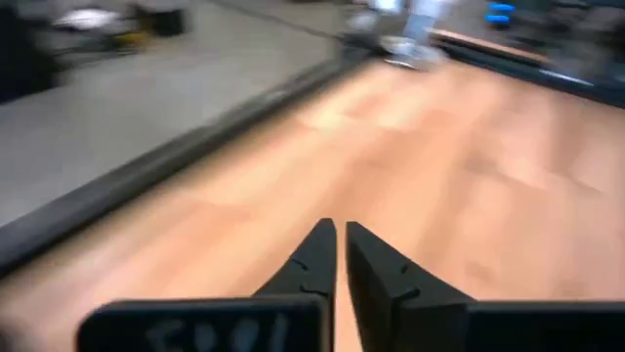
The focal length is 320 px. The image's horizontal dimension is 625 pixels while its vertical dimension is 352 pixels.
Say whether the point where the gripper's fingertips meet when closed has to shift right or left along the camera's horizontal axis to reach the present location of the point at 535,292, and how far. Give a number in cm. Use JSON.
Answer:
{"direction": "right", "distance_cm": 16.6}

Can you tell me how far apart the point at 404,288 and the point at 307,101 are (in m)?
0.411

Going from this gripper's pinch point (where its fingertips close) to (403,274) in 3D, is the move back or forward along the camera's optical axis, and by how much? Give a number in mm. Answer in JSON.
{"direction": "back", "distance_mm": 41}

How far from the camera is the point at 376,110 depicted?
1.461ft

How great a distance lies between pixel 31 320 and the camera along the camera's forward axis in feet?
0.673

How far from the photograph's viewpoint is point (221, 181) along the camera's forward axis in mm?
316

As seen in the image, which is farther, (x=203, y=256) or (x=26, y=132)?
(x=26, y=132)

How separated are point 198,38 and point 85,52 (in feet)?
2.804

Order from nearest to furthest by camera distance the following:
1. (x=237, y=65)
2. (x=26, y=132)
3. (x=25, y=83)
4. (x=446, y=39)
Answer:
(x=446, y=39), (x=26, y=132), (x=25, y=83), (x=237, y=65)

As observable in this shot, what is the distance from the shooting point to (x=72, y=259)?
0.239m

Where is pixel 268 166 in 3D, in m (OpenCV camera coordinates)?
(-0.050, -0.013, 0.339)

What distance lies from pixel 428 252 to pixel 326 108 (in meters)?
0.249

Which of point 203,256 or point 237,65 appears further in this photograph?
point 237,65

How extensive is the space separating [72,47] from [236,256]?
294.4 cm

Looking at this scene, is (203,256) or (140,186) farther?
(140,186)

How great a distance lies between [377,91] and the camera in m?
0.489

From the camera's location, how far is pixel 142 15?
2.729 metres

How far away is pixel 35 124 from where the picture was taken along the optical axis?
1.680 meters

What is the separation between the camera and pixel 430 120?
43.8 centimetres

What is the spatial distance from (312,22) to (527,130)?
10.644 ft

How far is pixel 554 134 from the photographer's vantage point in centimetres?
43.6

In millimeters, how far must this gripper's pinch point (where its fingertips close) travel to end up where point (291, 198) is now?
200

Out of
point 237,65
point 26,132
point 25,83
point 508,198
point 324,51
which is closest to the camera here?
point 508,198

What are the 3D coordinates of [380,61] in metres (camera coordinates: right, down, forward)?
(0.120, -0.216, 0.580)

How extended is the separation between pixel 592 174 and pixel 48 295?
0.546 m

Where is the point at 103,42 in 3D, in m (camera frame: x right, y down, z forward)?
(-1.669, -1.071, 2.460)

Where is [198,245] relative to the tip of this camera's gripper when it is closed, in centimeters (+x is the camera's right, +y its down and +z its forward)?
(-10.5, 3.6, 14.8)
